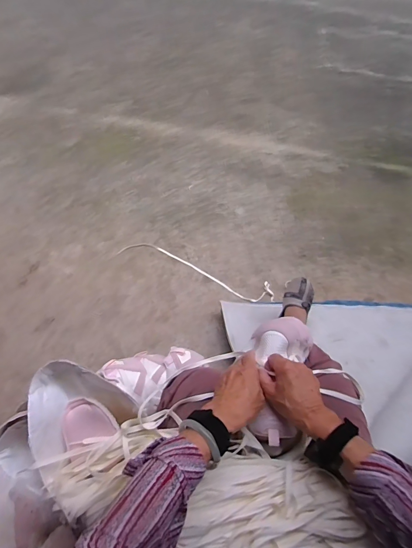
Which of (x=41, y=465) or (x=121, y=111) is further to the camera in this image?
(x=121, y=111)

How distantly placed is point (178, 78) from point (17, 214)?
143.4 cm

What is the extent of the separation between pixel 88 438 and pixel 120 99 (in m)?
2.062

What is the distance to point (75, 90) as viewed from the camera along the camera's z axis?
2145 millimetres

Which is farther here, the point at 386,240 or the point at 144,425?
the point at 386,240

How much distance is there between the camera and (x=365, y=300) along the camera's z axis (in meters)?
1.161

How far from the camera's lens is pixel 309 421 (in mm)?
441

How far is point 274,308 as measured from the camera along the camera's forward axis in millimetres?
1017

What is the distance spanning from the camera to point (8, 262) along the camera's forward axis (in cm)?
120.0

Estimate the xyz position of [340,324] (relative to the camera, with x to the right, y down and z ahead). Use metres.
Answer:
(0.428, 0.160, 1.038)

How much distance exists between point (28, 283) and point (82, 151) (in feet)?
2.720

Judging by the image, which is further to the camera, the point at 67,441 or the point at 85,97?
the point at 85,97

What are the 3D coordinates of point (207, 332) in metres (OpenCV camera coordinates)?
(0.005, 0.186, 1.041)

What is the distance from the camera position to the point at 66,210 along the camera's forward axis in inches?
54.36

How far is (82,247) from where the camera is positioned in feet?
4.117

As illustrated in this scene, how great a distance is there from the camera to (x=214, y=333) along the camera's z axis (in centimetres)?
103.6

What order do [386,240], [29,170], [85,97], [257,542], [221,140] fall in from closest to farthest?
[257,542] < [386,240] < [29,170] < [221,140] < [85,97]

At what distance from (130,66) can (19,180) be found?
134.0 centimetres

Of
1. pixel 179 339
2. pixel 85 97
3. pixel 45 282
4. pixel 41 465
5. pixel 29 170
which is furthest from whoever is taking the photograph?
pixel 85 97

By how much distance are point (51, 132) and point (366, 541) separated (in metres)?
1.966

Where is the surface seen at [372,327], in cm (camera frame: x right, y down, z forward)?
(53.7, 17.2, 105.0)

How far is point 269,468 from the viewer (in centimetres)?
47.4

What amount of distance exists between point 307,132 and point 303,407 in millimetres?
1939
